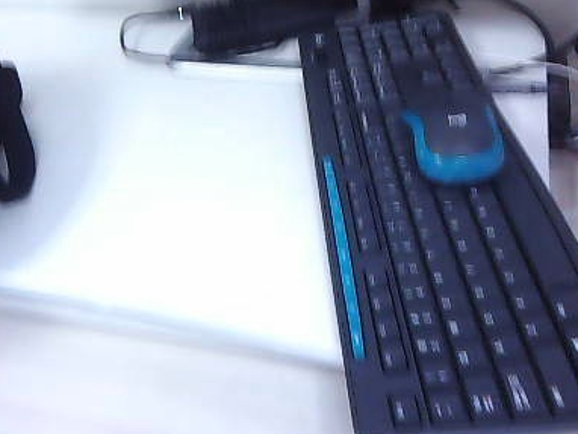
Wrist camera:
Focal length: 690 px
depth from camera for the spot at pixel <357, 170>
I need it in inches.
Around 20.0 in.
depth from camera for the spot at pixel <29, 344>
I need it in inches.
Around 20.0 in.
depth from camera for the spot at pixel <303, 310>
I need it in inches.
Around 17.3 in.
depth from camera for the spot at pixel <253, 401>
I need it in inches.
Around 17.9 in.
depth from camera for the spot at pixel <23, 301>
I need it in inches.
Around 19.7 in.
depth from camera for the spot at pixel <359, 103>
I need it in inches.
Around 22.6 in.
